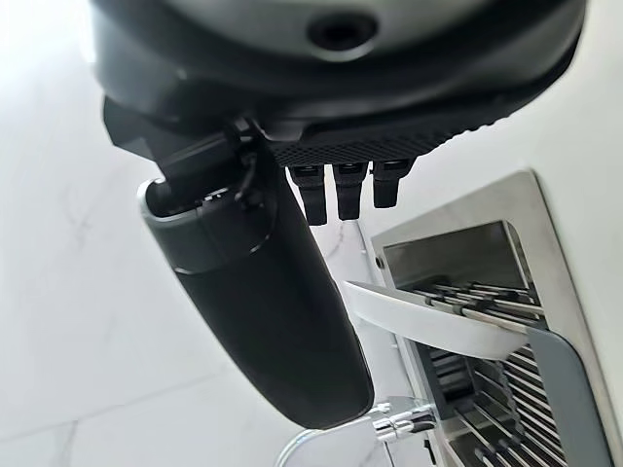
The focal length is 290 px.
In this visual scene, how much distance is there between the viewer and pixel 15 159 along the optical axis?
1.967 ft

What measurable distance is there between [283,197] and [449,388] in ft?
1.553

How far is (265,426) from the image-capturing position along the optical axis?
58.4 cm

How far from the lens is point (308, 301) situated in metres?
0.065

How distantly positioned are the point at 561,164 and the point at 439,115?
0.103 metres

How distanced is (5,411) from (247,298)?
84.6 centimetres

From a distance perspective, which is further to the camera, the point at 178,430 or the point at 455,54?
the point at 178,430

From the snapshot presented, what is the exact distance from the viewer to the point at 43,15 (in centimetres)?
61.5

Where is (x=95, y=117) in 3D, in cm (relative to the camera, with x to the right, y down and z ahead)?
(-43.8, -25.6, 60.4)

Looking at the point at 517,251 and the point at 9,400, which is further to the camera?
the point at 9,400

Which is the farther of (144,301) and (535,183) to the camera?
(144,301)

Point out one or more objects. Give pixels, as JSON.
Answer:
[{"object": "bowl", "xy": [429, 316]}]

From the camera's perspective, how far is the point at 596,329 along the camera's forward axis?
0.413 feet

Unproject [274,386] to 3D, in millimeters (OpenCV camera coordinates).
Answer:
(-8, 35, 71)

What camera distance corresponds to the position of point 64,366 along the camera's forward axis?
1.887 feet

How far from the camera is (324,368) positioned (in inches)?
2.78

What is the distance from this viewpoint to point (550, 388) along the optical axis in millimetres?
159

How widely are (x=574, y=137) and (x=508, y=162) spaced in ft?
0.126
